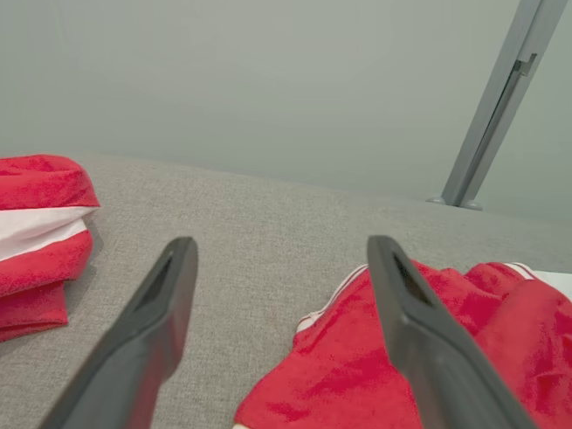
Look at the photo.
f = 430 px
### Camera distance of point 478,5, in metres? Round it.
0.57 metres

### Between point 108,256 and point 93,395, what's the distance, in metres? Round it.
0.23 metres

### So how far is point 478,5 from point 225,290, in metres? Round it.
0.54 metres

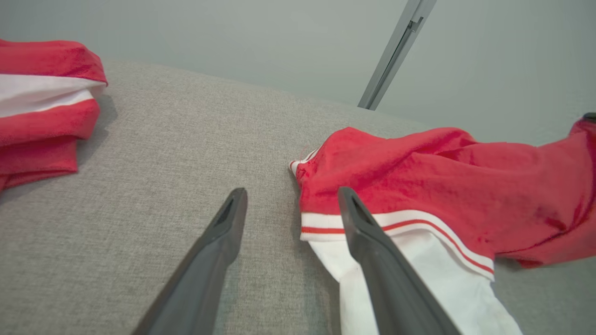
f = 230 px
### Camera distance of point 250,201, in metres? Round it.
0.16 metres

### Between point 373,109 and point 331,294, what's the distance, in metres? Round it.
0.64 metres

### So how far is point 399,233 from point 447,122, in metres? Round it.
0.75 metres

